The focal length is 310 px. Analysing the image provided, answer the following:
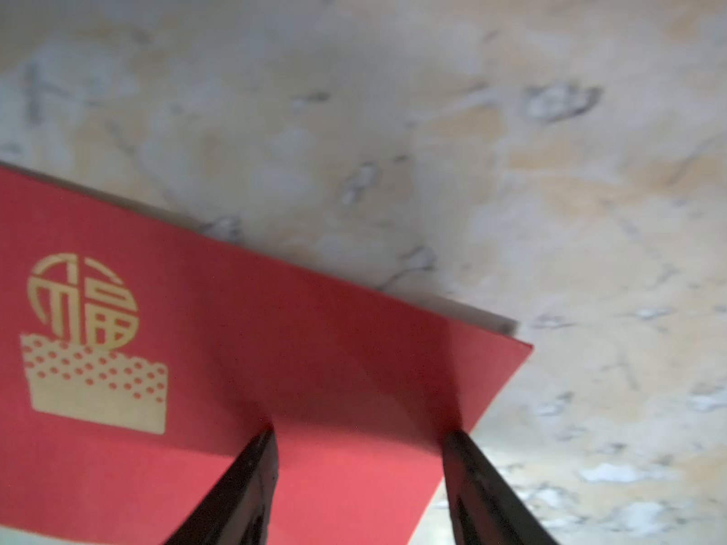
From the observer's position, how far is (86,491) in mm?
97

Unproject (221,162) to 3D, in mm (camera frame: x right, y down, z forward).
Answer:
(-29, -21, 64)

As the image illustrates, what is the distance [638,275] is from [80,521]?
0.182m

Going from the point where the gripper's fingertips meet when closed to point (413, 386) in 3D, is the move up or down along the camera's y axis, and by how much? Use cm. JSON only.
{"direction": "up", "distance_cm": 2.2}

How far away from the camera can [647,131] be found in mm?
62

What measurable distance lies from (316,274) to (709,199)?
9.0cm

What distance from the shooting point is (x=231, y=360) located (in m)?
0.079

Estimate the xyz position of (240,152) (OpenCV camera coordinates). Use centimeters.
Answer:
(-2.5, -2.3, 6.3)

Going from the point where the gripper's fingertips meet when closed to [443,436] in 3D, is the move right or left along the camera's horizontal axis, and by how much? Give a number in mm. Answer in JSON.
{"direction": "right", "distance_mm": 22}

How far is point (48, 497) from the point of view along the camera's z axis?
0.098m

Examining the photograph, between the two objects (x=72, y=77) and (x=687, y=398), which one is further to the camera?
(x=687, y=398)

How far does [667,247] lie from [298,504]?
0.123 m

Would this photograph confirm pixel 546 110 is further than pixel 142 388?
No

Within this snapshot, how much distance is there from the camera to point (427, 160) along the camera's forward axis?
0.064 m

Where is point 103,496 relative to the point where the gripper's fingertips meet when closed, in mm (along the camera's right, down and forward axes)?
(-84, 16, 3)

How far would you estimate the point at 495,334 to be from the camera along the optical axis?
0.078 m

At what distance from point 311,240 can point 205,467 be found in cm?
7.6

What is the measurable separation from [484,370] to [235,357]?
65 millimetres

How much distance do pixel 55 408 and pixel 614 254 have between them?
15.1cm

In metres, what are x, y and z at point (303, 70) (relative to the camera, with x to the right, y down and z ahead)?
(-0.011, -0.036, 0.058)

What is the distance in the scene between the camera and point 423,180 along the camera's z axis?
6.5cm

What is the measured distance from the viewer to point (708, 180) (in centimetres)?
6.5

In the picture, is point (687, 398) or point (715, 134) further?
point (687, 398)

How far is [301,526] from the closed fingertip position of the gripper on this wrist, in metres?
0.038

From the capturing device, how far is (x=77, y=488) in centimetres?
9.6
